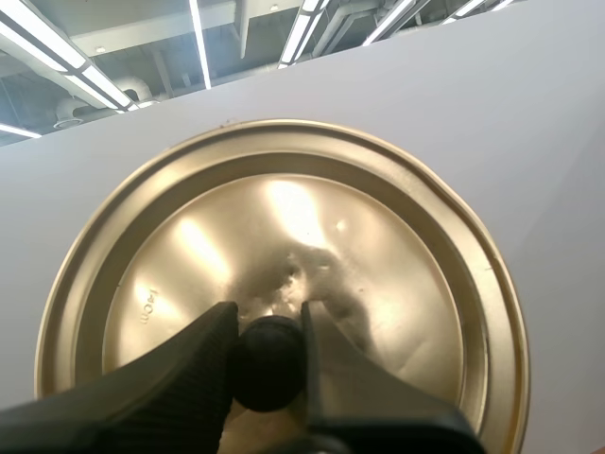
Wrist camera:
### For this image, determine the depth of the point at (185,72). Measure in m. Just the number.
2.699

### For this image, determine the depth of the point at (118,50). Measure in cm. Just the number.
255.1

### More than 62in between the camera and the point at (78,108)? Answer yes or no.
Yes.

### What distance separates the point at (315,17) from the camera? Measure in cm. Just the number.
228.7

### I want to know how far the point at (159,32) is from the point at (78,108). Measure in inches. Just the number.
30.1

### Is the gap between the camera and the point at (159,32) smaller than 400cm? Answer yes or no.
Yes.

